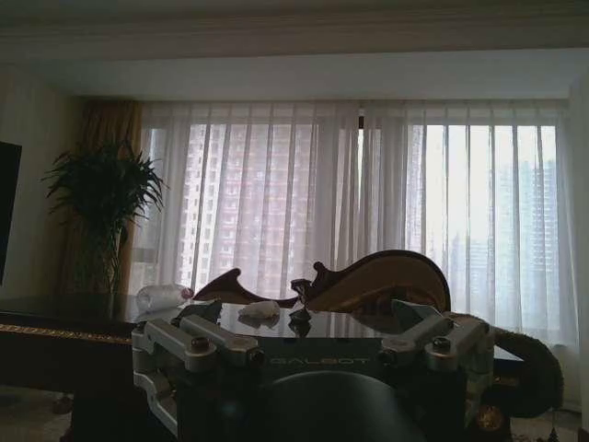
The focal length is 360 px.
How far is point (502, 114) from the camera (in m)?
2.826
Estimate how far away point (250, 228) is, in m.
2.995
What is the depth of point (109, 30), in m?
2.406
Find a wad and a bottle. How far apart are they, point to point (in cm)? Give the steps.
Wad: pixel (259, 309), depth: about 88.2 cm
Bottle: pixel (161, 296), depth: about 86.6 cm
Difference in the image plane: about 23.9 cm
Depth difference = 88.2 - 86.6 = 1.6 cm
Total distance = sqrt(difference in the image plane^2 + depth difference^2) = sqrt(23.9^2 + 1.6^2) = 24.0 cm
